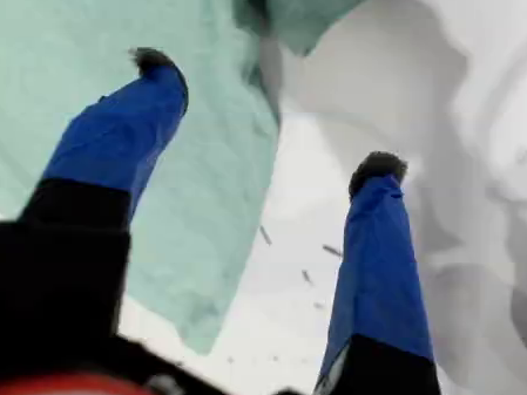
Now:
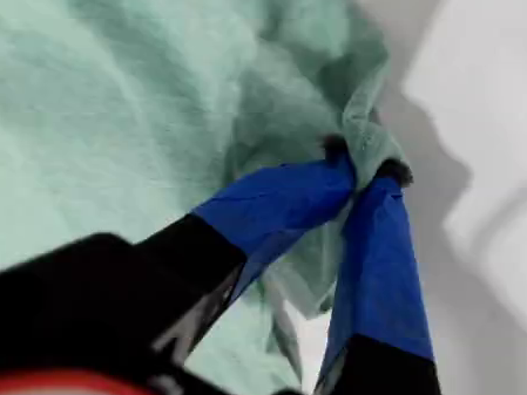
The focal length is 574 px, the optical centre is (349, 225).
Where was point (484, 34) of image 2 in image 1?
out of view
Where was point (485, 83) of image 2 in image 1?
out of view
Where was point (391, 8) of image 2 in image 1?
out of view
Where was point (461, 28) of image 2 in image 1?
out of view
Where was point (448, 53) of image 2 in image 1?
out of view
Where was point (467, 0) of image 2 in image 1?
out of view
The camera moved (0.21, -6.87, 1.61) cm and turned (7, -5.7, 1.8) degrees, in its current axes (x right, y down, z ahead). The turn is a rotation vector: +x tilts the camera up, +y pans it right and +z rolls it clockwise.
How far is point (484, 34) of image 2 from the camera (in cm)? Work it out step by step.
Same point in image 1: out of view, so can't triangulate
Estimated depth: about 15.0 cm
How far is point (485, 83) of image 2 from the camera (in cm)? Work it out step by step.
Same point in image 1: out of view, so can't triangulate
Estimated depth: about 15.6 cm
